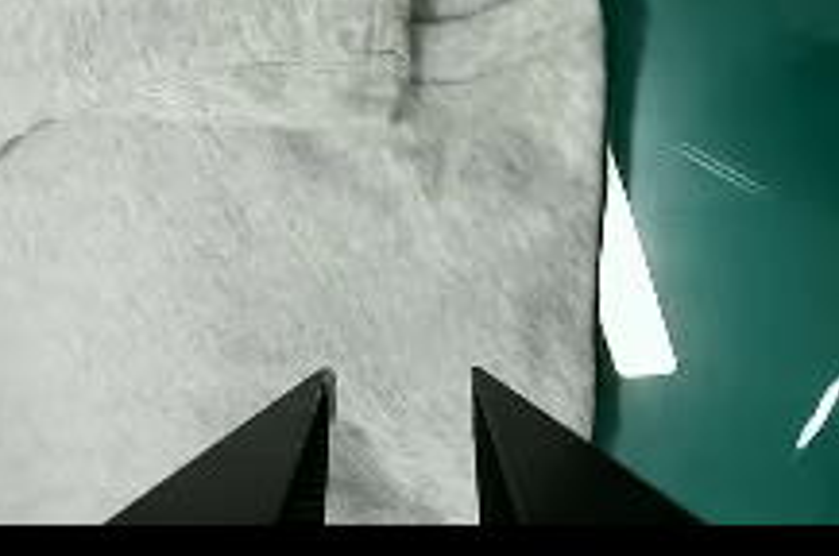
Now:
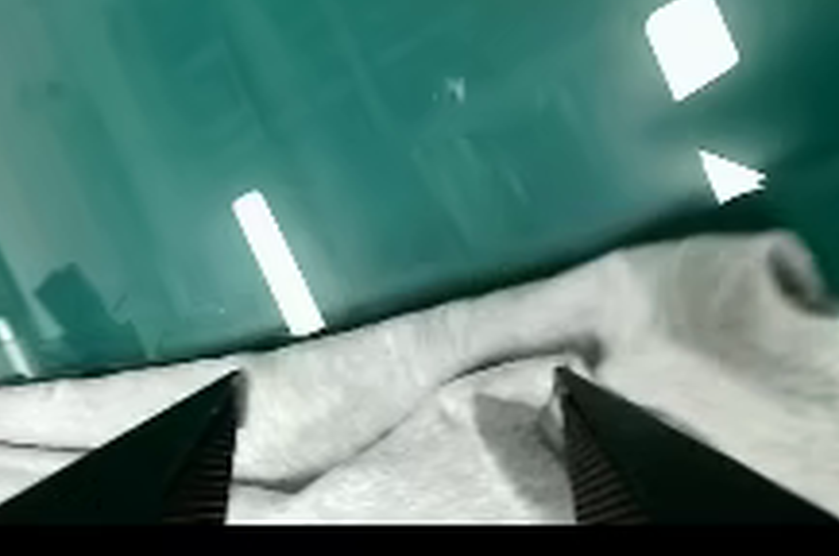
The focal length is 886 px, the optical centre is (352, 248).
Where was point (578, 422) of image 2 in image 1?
on the gripper
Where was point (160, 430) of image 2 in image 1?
on the gripper
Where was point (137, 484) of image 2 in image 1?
on the gripper
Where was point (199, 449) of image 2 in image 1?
on the gripper
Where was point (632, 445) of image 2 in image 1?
on the gripper
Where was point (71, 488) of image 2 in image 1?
on the gripper
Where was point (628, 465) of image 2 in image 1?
on the gripper
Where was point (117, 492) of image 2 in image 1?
on the gripper
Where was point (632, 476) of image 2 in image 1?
on the gripper
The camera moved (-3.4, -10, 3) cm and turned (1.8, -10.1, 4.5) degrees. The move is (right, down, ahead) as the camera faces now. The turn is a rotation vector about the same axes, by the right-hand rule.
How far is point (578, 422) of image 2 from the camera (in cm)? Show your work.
Match in image 1: it moves with the camera, so can't triangulate
Estimated depth ≈ 14.9 cm
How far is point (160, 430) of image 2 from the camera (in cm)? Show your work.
Match in image 1: it moves with the camera, so can't triangulate
Estimated depth ≈ 13.7 cm
